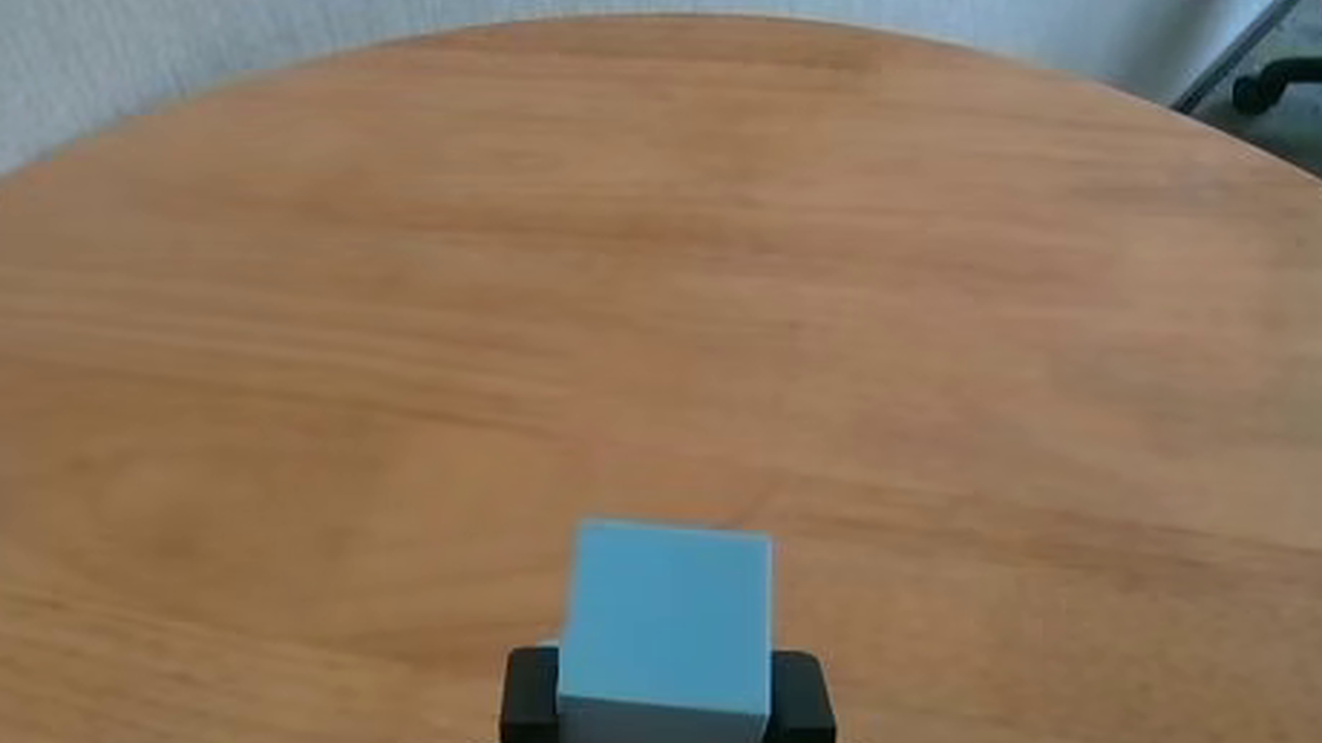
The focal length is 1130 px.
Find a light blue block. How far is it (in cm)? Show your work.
Pixel: (666, 649)
Edges: (564, 649), (768, 664)
Apparent size = √((768 - 564)² + (664 - 649)²) = 205 px
Actual size ≈ 2.9 cm
Distance = focal length · actual size / apparent size = 1130 · 2.9 / 205 = 16.0 cm
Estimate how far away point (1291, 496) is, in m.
0.279
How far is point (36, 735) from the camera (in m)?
0.268
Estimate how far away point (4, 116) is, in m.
0.425
